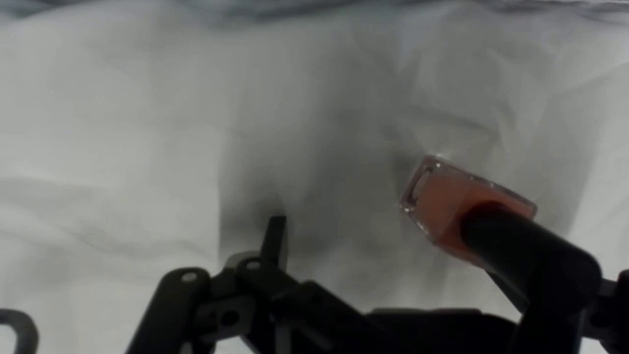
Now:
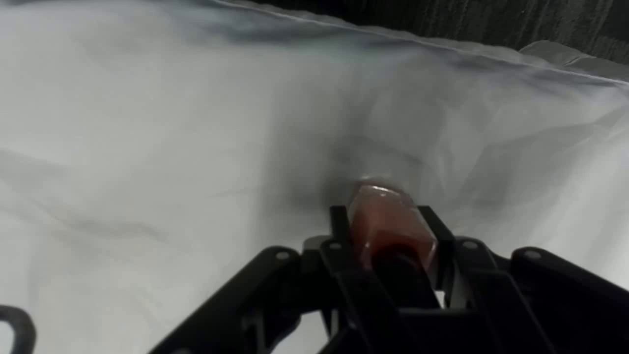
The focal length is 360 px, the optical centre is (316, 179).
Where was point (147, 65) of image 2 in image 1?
[165, 64]
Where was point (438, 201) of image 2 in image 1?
[505, 168]
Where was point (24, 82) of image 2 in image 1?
[36, 104]
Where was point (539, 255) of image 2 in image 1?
on the gripper
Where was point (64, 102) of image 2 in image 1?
[81, 119]
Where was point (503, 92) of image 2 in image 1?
[561, 31]
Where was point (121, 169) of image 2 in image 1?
[150, 185]
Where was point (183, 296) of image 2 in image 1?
hidden
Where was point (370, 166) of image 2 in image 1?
[423, 140]
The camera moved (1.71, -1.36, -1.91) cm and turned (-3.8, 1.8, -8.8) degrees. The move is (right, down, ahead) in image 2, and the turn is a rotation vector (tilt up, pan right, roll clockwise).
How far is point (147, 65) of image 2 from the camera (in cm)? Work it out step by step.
Match in image 1: (165, 64)
Lens distortion: small
Without the rotation = (165, 64) rotated by (3.8, -1.8, 8.8) degrees = (170, 12)
Parallax in y = 12 - 65 = -53 px
Pixels from centre = 12 - 179 = -167 px
Depth = (focal length * move down - pixels from centre * move ahead) / parallax = (360 * (-1.36) - (-167) * (-1.91)) / (-53) = (-489.6 - 318.97) / (-53) = -808.57 / (-53) = 15.3 cm
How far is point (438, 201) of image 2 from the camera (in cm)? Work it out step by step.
Match in image 1: (505, 168)
Lens distortion: small
Without the rotation = (505, 168) rotated by (3.8, -1.8, 8.8) degrees = (492, 172)
Parallax in x = 492 - 438 = 54 px
Pixels from centre = 492 - 316 = 176 px
Depth = (focal length * move right - pixels from centre * move ahead) / parallax = (360 * 1.71 - 176 * (-1.91)) / 54 = (615.6 - (-336.16)) / 54 = 951.76 / 54 = 17.6 cm
